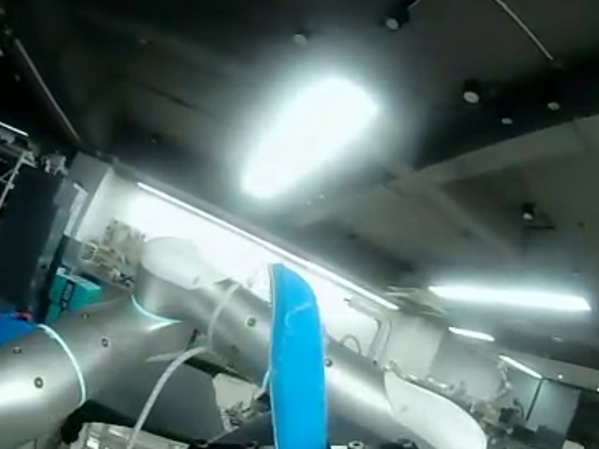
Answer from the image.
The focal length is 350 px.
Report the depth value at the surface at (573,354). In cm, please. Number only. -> 432.3
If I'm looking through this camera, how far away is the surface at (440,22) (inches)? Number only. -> 60.9
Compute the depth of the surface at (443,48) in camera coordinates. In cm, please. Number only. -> 169.5
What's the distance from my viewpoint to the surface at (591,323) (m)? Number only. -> 3.386
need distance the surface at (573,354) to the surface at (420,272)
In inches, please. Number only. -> 131.0
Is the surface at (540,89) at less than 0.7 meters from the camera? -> nope
